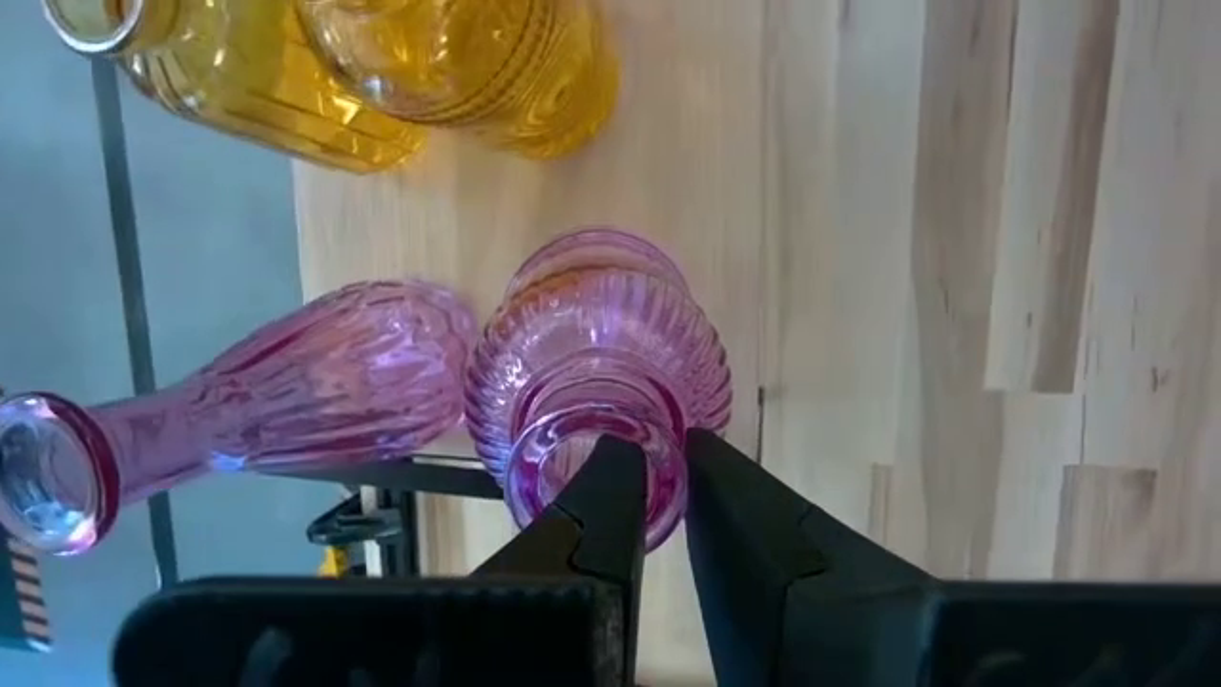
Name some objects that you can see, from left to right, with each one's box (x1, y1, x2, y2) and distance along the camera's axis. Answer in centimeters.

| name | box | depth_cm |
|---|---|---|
| yellow glass vase | [44, 0, 424, 172] | 16.5 |
| yellow glass vase | [298, 0, 618, 158] | 16.9 |

